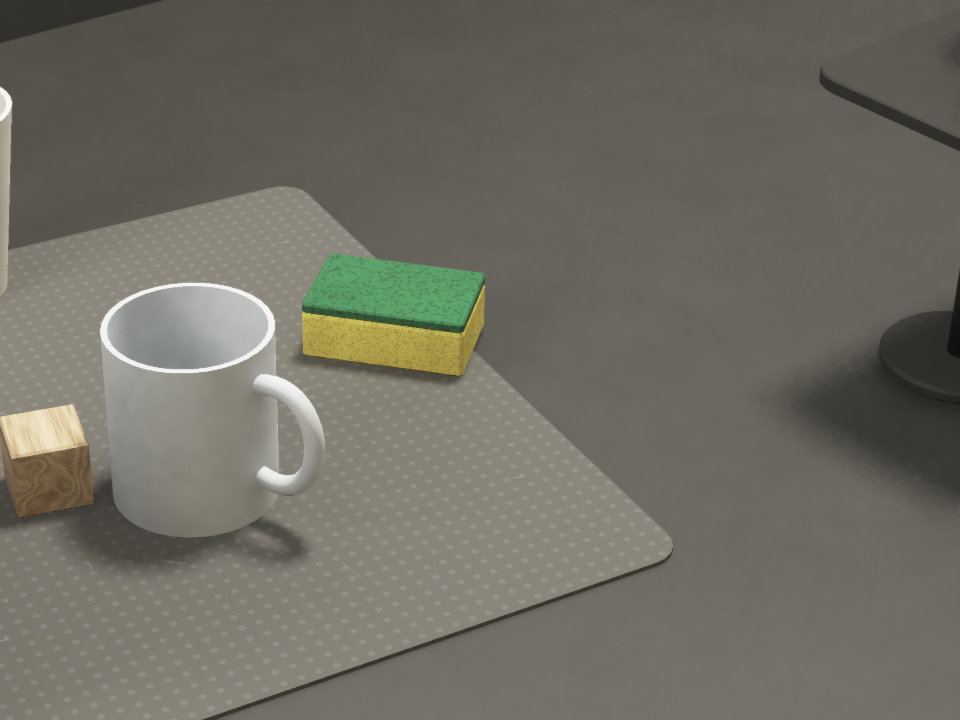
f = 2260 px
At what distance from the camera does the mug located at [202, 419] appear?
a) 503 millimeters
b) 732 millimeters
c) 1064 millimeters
c)
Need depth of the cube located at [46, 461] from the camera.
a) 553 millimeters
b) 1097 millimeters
b)
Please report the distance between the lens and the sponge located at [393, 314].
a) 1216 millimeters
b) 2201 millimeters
a)
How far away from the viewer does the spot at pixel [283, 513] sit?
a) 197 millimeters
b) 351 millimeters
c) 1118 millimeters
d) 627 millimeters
c)
